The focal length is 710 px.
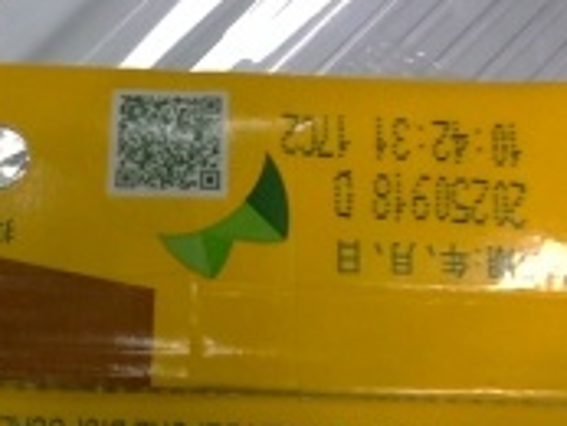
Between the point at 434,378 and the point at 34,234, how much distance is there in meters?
0.04

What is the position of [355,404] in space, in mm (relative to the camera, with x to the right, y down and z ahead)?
(7, 19, 70)

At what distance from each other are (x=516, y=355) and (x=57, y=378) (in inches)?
1.77

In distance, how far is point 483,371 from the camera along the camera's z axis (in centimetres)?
7.4

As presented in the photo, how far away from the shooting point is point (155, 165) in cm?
7.4

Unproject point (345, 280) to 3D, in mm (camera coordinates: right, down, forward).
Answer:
(6, 7, 74)

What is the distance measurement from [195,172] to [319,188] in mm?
13

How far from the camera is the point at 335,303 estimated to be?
0.07 meters

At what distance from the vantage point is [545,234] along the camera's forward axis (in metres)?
0.08

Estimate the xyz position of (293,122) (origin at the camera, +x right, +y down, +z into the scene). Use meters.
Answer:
(0.001, -0.009, 0.078)

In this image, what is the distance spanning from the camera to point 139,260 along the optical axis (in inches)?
2.76

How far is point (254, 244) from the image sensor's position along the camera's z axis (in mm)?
73

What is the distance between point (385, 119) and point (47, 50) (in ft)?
0.47

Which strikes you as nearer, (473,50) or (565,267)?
(565,267)

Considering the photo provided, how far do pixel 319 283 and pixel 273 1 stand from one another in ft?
0.49

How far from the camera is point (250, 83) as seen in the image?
7.9 centimetres

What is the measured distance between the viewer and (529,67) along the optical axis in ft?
0.68

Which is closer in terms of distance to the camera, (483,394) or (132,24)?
(483,394)

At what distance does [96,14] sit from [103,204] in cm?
14.6

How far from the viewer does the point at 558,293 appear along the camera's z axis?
0.08 meters

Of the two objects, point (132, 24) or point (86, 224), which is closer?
point (86, 224)
